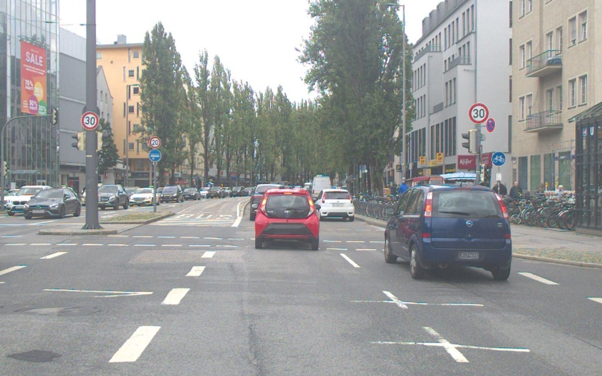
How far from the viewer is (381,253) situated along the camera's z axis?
17153 mm

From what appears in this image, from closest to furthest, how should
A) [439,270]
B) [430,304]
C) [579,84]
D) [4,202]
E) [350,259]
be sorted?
[430,304]
[439,270]
[350,259]
[4,202]
[579,84]

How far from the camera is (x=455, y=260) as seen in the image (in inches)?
463

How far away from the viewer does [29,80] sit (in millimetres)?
72030

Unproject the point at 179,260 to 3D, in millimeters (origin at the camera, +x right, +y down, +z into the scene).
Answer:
(-2499, 1420, 14871)

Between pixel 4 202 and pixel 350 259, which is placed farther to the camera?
pixel 4 202

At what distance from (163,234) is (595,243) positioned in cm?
1235

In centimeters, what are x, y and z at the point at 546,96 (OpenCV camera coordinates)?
(1801, -641, 5378)

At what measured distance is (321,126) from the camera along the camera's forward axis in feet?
217

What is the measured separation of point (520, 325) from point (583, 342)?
827mm

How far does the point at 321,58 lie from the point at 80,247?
51903 millimetres

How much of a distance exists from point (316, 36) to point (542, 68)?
20073 mm

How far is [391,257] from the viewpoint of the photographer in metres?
14.9

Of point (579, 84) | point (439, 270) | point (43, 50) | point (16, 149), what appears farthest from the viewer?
point (43, 50)

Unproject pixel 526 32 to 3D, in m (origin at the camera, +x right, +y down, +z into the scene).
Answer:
(17.51, -11.55, 56.98)

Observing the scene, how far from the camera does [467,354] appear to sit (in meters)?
6.73

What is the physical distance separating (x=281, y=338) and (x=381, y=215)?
1053 inches

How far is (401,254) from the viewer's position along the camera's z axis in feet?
47.3

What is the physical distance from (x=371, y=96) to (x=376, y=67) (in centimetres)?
252

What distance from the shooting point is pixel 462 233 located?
11771 mm

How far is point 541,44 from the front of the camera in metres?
54.1

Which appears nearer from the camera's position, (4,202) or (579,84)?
(4,202)

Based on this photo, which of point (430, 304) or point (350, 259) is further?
point (350, 259)
